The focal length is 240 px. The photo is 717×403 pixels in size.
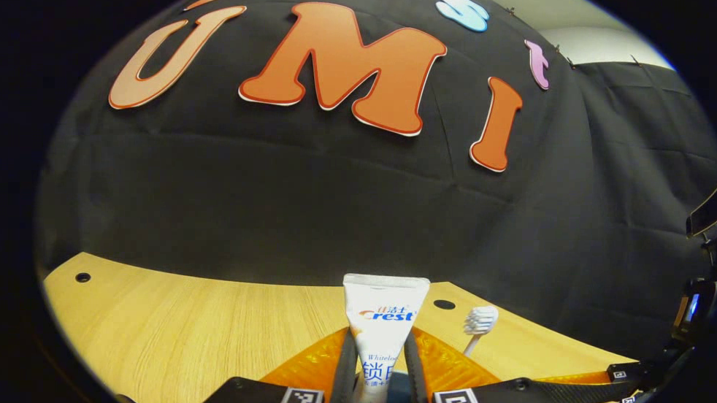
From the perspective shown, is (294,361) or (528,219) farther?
(528,219)

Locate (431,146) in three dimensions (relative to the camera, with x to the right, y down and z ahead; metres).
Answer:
(0.160, -0.145, 0.499)

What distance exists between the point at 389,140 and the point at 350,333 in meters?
0.423

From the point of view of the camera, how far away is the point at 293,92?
37.6cm

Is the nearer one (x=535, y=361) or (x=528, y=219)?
(x=535, y=361)

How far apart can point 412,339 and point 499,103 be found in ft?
2.265

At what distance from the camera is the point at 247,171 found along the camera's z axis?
1.297 feet

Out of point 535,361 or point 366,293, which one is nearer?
point 366,293

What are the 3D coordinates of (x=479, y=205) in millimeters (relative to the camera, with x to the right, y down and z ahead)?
(331, 6, 582)

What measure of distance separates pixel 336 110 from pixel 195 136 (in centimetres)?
27.4

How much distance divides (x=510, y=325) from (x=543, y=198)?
50.9 cm

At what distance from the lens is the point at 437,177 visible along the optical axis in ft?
1.732

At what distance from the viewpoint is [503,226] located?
2.032 ft

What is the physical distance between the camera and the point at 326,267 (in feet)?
1.649

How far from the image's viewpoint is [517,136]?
571 mm

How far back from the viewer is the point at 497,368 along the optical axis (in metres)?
0.246

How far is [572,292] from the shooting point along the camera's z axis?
52.4 centimetres
